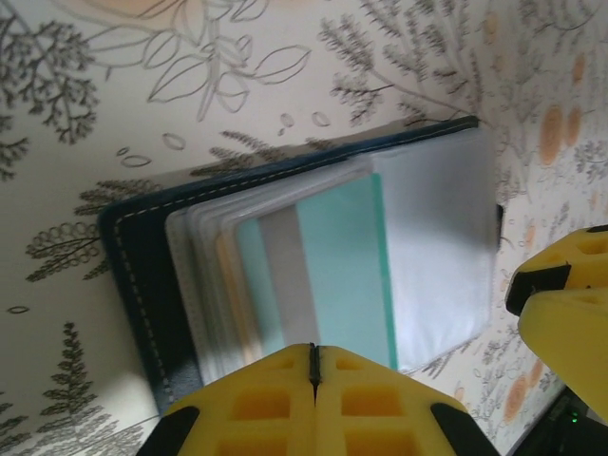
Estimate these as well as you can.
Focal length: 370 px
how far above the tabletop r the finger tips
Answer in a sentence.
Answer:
To bring its tips level with the tabletop, the hand must descend 2.9 centimetres.
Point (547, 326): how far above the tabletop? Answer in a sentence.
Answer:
Measured up from the tabletop, point (547, 326) is at 6.3 centimetres.
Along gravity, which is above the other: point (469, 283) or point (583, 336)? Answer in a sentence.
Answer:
The one that's higher is point (583, 336).
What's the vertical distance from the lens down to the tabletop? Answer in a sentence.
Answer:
The lens's height over the tabletop is 9.3 centimetres.
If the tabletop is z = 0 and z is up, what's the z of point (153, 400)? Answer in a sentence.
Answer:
Measured up from the tabletop, point (153, 400) is at 0.0 centimetres.
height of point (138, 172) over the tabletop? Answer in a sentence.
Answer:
Relative to the tabletop, the height of point (138, 172) is 0.0 centimetres.
